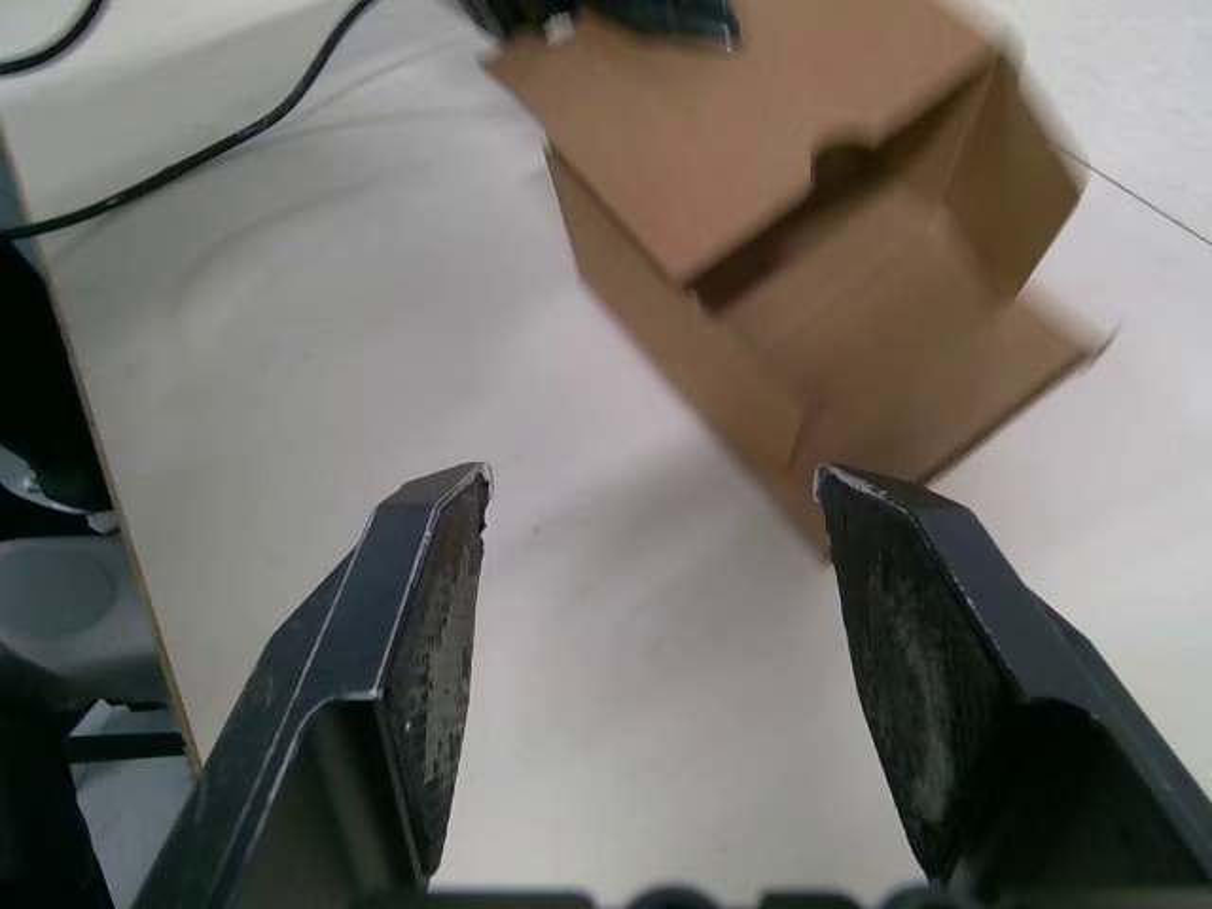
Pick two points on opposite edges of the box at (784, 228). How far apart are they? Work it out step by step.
True size ≈ 13.1 cm
Endpoints: (620, 317), (1024, 101)
Apparent size = √((1024 − 620)² + (317 − 101)²) = 458 px
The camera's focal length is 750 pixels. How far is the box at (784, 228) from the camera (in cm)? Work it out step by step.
Depth = focal length × true size / apparent size = 750 × 13.1 / 458 = 21.5 cm
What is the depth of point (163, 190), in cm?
33.2
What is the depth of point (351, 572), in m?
0.069
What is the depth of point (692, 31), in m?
0.217
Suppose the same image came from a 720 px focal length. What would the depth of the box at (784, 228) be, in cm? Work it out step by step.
Depth = focal length × true size / apparent size = 720 × 13.1 / 458 = 20.6 cm
